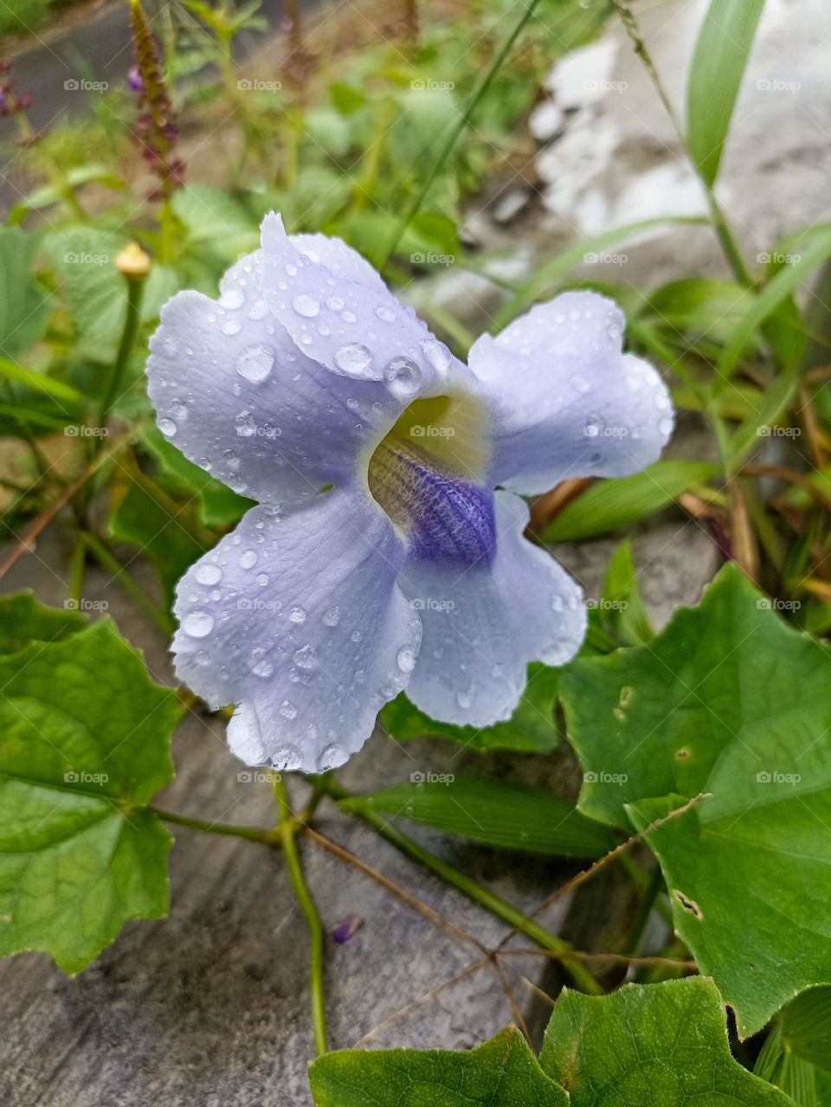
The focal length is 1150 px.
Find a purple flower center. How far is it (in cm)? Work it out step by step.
Pixel: (436, 483)
Edges: (421, 401), (452, 563)
Size in pixels = √((452 - 421)² + (563 - 401)²) = 165 px
True size ≈ 2.3 cm
Depth = focal length × true size / size in pixels = 1150 × 2.3 / 165 = 16.0 cm
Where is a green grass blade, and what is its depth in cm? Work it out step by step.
Pixel: (573, 260)
Edges: (493, 320), (692, 216)
Size in pixels = √((692 - 493)² + (320 - 216)²) = 225 px
True size ≈ 4.3 cm
Depth = focal length × true size / size in pixels = 1150 × 4.3 / 225 = 22.0 cm
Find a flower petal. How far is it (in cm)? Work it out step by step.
Pixel: (300, 629)
Edges: (269, 762), (335, 489)
Size in pixels = √((335 - 269)² + (762 - 489)²) = 281 px
True size ≈ 3.4 cm
Depth = focal length × true size / size in pixels = 1150 × 3.4 / 281 = 13.9 cm
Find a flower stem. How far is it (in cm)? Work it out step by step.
Pixel: (476, 892)
Edges: (328, 784), (602, 990)
Size in pixels = √((602 - 328)² + (990 - 784)²) = 343 px
True size ≈ 5.2 cm
Depth = focal length × true size / size in pixels = 1150 × 5.2 / 343 = 17.4 cm
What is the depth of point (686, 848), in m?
0.16
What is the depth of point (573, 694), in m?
0.17
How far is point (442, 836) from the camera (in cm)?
18.2
